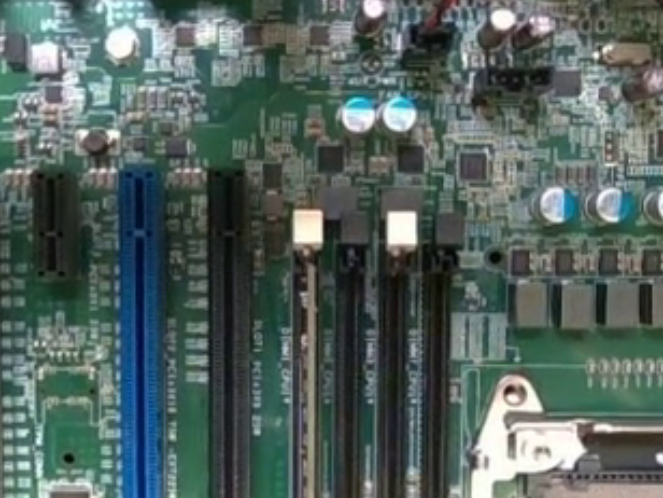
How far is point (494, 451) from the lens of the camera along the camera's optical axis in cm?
20.5

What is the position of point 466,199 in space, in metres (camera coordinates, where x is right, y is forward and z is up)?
(0.031, 0.205, 0.012)

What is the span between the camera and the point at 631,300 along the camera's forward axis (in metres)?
0.202

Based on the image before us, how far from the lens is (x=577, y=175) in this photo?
0.206 meters

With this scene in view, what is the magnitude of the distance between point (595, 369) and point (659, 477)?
30 millimetres

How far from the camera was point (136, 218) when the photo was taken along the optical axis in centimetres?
19.4

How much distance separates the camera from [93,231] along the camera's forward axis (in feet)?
0.657

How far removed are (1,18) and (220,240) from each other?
0.248 ft

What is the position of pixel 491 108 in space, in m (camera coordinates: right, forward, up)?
(0.037, 0.205, 0.033)

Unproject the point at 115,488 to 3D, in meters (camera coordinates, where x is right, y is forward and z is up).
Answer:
(-0.053, 0.201, -0.058)

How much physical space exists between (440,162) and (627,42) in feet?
0.168

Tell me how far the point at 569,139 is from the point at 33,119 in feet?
0.419

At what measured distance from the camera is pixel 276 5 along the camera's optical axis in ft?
0.664

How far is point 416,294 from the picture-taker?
204mm

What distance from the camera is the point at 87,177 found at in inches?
7.88

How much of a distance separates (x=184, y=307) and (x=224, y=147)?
0.129 feet

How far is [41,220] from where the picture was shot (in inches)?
7.55

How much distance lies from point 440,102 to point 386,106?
17 mm
